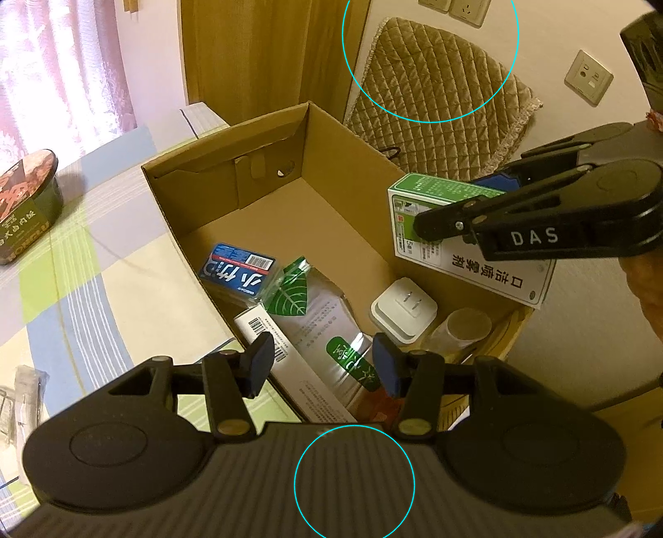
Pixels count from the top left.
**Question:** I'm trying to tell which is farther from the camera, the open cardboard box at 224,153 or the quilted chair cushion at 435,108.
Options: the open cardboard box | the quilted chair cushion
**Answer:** the quilted chair cushion

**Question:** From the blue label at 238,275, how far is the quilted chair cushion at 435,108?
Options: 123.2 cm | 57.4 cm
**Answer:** 57.4 cm

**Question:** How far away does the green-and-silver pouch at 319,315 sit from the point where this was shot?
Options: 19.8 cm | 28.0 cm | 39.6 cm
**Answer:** 28.0 cm

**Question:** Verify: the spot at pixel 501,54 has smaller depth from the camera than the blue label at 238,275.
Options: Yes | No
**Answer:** No

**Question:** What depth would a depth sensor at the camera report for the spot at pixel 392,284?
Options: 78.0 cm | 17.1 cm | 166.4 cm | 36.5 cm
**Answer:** 36.5 cm

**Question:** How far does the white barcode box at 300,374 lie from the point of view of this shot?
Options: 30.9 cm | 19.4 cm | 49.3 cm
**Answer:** 19.4 cm

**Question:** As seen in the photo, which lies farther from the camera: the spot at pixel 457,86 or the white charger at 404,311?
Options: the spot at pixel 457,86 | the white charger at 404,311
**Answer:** the spot at pixel 457,86

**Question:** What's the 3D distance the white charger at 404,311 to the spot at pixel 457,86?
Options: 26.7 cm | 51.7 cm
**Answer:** 51.7 cm

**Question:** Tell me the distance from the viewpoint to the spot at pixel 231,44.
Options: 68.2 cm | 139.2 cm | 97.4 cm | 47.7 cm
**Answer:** 47.7 cm

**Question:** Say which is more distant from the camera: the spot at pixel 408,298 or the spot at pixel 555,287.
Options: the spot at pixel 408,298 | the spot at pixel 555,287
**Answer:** the spot at pixel 555,287

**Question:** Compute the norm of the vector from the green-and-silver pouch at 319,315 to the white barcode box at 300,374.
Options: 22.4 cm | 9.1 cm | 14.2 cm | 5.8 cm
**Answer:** 9.1 cm

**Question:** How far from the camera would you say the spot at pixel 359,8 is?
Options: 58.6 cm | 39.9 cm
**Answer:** 58.6 cm

